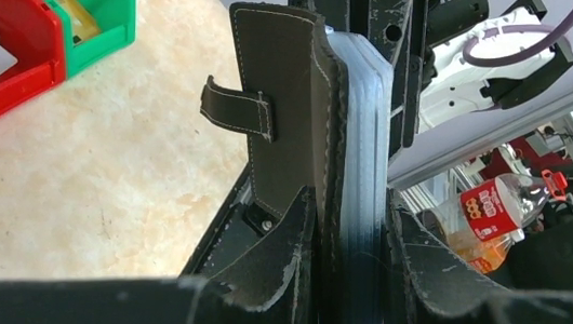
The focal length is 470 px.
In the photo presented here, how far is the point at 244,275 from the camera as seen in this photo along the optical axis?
0.269 ft

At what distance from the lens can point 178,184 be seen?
0.586m

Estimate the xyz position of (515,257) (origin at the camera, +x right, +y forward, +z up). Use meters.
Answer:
(1.391, 2.710, -0.587)

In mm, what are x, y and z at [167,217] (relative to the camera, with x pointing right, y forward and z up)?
(-132, 553, -62)

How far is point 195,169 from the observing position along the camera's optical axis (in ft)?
2.025

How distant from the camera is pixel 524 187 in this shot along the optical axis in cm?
83.9

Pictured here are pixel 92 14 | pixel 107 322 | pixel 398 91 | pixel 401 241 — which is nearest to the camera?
pixel 107 322

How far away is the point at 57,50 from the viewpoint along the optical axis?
46.5 cm

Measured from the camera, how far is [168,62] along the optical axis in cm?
66.3

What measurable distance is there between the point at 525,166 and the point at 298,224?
1.407m

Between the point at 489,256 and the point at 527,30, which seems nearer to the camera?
the point at 527,30

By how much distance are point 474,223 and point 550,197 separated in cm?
14.7

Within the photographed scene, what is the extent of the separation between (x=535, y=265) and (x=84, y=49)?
9.205ft

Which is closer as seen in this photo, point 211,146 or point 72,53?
point 72,53

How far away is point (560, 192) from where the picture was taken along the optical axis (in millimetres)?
806

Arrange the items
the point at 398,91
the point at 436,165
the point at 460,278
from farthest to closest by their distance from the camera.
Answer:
the point at 436,165
the point at 398,91
the point at 460,278

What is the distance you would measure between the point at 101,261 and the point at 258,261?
0.426 m

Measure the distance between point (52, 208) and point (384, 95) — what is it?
0.432m

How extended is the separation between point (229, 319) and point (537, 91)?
558 mm

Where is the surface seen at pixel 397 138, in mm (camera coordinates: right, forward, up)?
(58, 239, 12)

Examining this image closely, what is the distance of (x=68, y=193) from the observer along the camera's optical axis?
1.571ft

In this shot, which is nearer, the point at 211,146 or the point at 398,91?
the point at 398,91

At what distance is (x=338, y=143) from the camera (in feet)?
0.338
